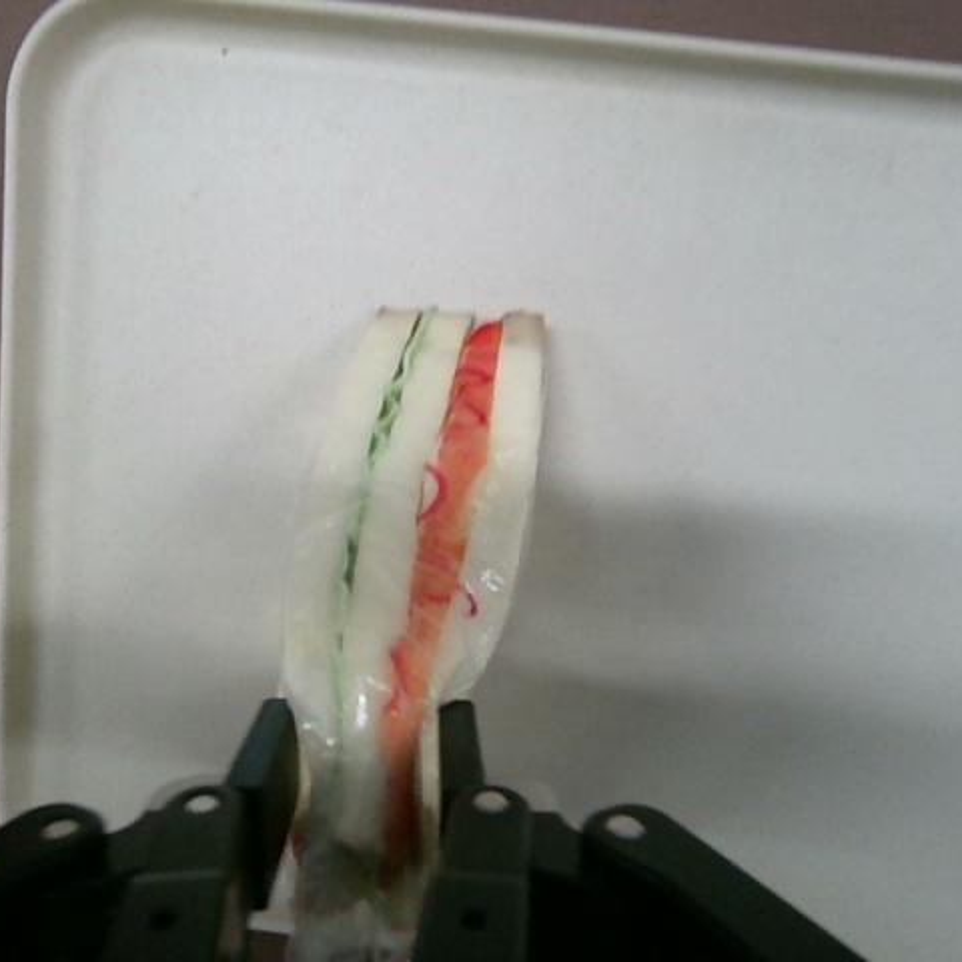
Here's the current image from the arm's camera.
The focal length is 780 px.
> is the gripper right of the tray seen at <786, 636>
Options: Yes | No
No
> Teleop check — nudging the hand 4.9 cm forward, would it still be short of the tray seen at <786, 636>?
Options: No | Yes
Yes
